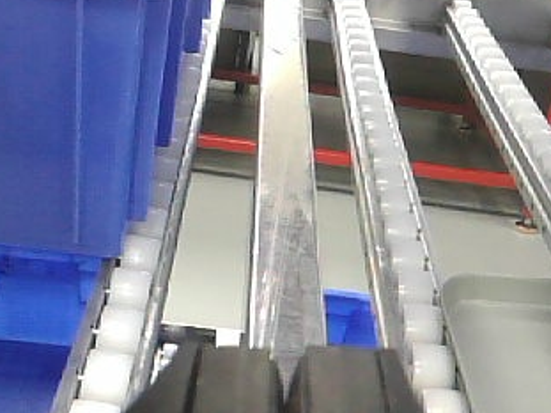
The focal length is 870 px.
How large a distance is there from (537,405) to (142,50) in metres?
0.265

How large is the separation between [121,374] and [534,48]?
0.770 m

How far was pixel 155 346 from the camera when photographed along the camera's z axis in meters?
0.498

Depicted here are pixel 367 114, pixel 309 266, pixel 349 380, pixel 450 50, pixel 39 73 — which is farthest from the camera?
pixel 450 50

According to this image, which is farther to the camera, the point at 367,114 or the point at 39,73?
the point at 367,114

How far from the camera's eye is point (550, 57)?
1070 millimetres

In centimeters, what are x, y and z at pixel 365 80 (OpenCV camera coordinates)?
(8.3, -11.6, 80.6)

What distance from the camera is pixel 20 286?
3.993 feet

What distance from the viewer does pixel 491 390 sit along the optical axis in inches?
17.70

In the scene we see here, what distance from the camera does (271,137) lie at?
690 millimetres

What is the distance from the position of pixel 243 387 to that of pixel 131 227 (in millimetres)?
408

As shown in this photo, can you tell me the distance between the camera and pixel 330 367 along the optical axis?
4.24 inches

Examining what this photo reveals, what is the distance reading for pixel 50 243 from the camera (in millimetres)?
481

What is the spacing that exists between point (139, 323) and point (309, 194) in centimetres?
18.7

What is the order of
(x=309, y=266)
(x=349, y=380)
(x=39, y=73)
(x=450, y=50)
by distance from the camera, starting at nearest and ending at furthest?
(x=349, y=380), (x=39, y=73), (x=309, y=266), (x=450, y=50)

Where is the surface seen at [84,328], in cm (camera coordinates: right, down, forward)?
(-10.6, 6.8, 48.4)

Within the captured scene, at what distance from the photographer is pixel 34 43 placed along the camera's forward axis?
0.418 m

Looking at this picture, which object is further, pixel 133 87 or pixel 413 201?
pixel 413 201

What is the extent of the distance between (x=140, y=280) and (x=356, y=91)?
381 millimetres

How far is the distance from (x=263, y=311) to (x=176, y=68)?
0.586 feet

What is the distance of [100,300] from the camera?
487 mm

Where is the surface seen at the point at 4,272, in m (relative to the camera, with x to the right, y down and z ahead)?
(-0.376, 0.091, 1.213)
